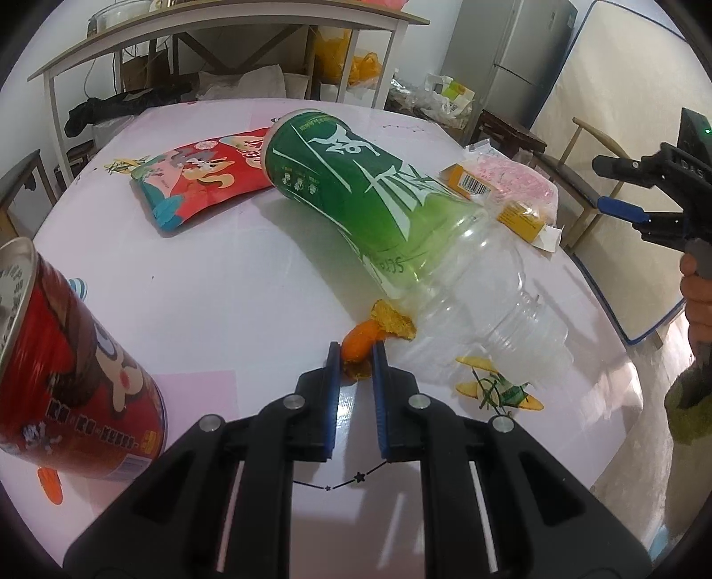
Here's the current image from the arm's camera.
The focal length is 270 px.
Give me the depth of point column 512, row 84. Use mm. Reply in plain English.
That's 1200 millimeters.

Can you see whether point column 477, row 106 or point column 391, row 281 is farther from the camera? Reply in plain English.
My answer is point column 477, row 106.

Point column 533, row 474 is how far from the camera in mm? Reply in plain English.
Depth: 45 millimeters.

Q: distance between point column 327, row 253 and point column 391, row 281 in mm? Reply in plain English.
64 millimeters

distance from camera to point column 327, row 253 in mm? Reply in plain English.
Point column 327, row 253 sits about 181 millimeters away.

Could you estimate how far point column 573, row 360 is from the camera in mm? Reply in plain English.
162 millimeters or so.

